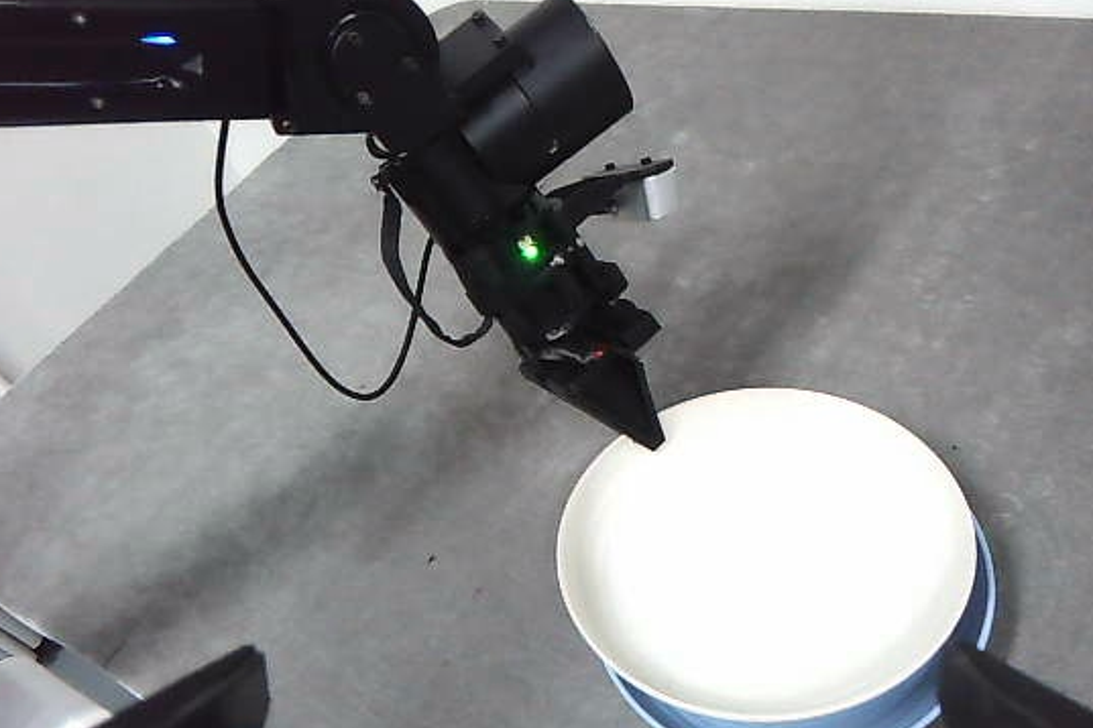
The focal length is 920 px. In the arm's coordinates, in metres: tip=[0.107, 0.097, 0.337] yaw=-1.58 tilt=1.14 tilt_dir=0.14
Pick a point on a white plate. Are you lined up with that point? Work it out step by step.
White plate: at (770, 546)
Where the gripper would land if lowered straight down: below the image
Error right in the image ~ 0.002 m
Error up in the image ~ 0.227 m
Image right, in the arm's axes = (cos(yaw), sin(yaw)) = (cos(-1.58), sin(-1.58)) = (-0.009, -1.000)
Image up, in the arm's axes = (-sin(yaw), cos(yaw)) = (1.000, -0.009)
Move = error right * image right + error up * image up = 0.002 * (-0.009, -1.000) + 0.227 * (1.000, -0.009) = (0.227, -0.004) m
Target = tip + move = (0.107, 0.097) + (0.227, -0.004) = (0.334, 0.093) m
Length of the move = sqrt(0.227**2 + (-0.004)**2) = 0.227 m
Lined up (within 0.02 m)? 0.227 >= 0.02, so no
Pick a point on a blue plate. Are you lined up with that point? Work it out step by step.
Blue plate: at (988, 598)
Where the gripper would land if lowered straight down: below the image
Error right in the image ~ 0.099 m
Error up in the image ~ 0.189 m
Image right, in the arm's axes = (cos(yaw), sin(yaw)) = (cos(-1.58), sin(-1.58)) = (-0.009, -1.000)
Image up, in the arm's axes = (-sin(yaw), cos(yaw)) = (1.000, -0.009)
Move = error right * image right + error up * image up = 0.099 * (-0.009, -1.000) + 0.189 * (1.000, -0.009) = (0.188, -0.101) m
Target = tip + move = (0.107, 0.097) + (0.188, -0.101) = (0.295, -0.004) m
Length of the move = sqrt(0.188**2 + (-0.101)**2) = 0.213 m
Lined up (within 0.02 m)? 0.213 >= 0.02, so no
